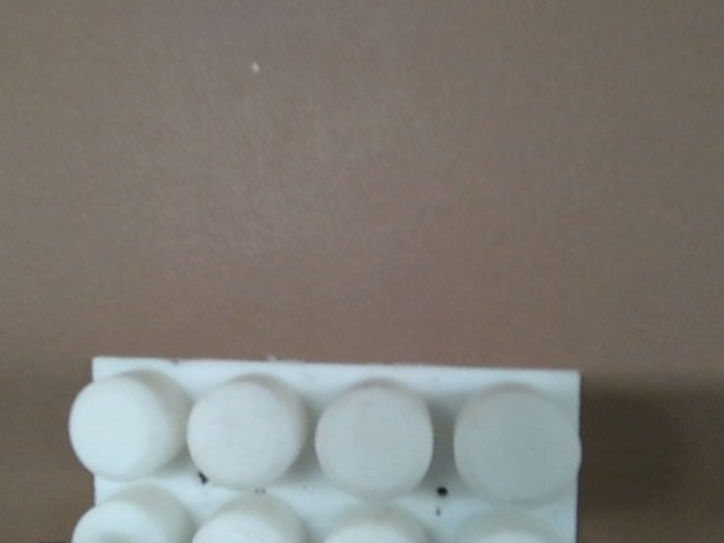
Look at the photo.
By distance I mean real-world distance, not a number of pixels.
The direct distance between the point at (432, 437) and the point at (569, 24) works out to 10.6 centimeters.
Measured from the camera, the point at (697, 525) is 15.9 centimeters away.
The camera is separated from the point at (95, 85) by 18.6 centimeters.
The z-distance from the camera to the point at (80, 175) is 18.5 centimeters.
